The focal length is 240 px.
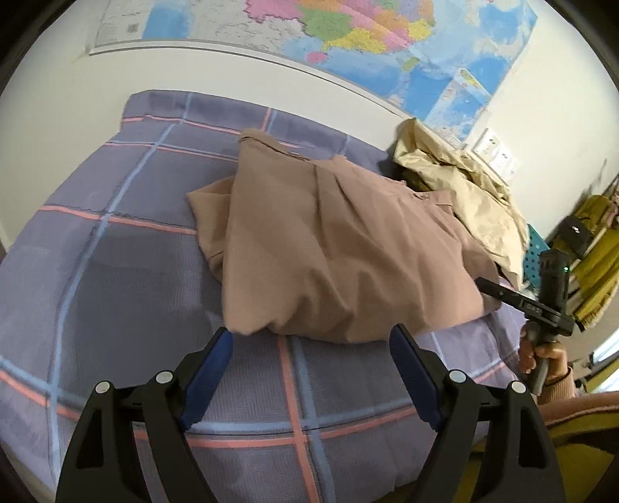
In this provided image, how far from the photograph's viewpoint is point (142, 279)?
12.7 centimetres

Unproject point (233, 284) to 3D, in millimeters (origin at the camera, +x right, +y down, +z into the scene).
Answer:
(-41, 9, 123)

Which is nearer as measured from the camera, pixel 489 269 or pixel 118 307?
pixel 118 307

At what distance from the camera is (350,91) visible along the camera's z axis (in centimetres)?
35.1

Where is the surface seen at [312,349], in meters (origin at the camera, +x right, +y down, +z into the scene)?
(0.002, 0.055, 0.153)

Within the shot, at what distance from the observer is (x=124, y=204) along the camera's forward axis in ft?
0.513

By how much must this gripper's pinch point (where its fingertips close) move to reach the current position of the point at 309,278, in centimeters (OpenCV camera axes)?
(0.0, -2.8, 0.8)

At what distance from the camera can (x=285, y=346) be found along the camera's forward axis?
0.146 meters

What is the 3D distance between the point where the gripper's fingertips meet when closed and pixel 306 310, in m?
0.012

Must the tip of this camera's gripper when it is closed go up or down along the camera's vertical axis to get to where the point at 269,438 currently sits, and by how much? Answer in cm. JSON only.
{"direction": "down", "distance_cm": 5.6}

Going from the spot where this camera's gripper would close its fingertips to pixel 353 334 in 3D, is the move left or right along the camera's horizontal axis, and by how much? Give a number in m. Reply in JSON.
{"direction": "right", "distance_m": 0.029}

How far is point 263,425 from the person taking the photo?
0.107 metres

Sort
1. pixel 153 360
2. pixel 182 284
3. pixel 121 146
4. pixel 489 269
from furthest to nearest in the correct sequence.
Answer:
pixel 489 269 > pixel 121 146 > pixel 182 284 > pixel 153 360

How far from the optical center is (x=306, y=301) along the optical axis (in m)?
0.136

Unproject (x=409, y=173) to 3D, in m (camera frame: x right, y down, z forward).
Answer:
(0.203, -0.193, 0.428)

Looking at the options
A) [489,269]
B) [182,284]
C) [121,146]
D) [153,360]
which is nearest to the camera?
[153,360]

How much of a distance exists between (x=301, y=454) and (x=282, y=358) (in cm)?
6.1

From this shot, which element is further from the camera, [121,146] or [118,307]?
[121,146]

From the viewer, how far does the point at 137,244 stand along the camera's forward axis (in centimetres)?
14.1

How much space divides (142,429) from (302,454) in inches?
3.41

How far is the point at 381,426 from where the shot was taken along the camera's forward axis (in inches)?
5.17

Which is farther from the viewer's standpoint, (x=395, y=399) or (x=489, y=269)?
(x=489, y=269)

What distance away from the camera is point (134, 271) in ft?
0.418

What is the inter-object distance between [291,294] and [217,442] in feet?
0.304

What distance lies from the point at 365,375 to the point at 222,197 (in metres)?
0.185

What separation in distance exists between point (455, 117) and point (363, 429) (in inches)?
23.28

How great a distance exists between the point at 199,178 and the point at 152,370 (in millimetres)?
195
